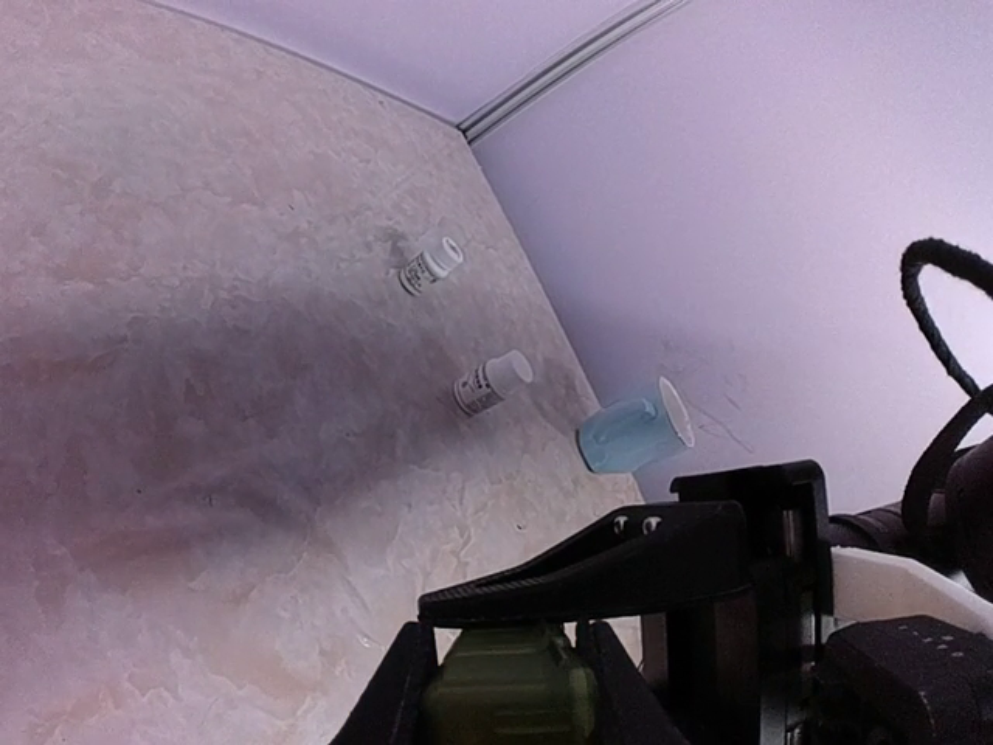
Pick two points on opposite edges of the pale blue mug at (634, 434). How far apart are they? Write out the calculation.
Actual span ≈ 7.1 cm
Edges: (618, 402), (648, 461)
Span in the image = √((648 - 618)² + (461 - 402)²) = 66 px
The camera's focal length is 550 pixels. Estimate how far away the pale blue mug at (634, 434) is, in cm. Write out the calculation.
Distance = focal length · actual span / span in the image = 550 · 7.1 / 66 = 59.2 cm
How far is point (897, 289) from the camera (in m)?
0.579
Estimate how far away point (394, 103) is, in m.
0.616
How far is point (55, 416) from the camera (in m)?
0.182
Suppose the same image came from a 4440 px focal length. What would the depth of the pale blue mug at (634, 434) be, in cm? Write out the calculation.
Distance = focal length · actual span / span in the image = 4440 · 7.1 / 66 = 477.6 cm
